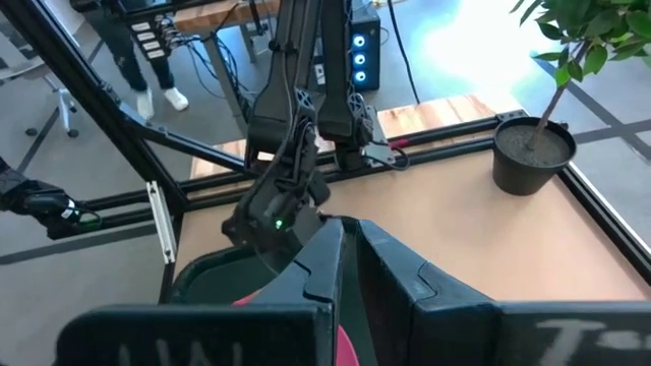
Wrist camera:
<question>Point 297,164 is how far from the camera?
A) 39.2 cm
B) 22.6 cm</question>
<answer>A</answer>
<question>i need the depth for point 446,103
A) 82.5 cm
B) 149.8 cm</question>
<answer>A</answer>
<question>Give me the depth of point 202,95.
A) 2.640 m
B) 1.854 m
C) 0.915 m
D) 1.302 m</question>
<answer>A</answer>
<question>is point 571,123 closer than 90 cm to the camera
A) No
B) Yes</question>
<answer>A</answer>
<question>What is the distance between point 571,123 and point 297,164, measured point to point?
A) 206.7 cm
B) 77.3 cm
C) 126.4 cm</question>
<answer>A</answer>
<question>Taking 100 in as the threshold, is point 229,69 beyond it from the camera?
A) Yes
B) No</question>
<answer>B</answer>
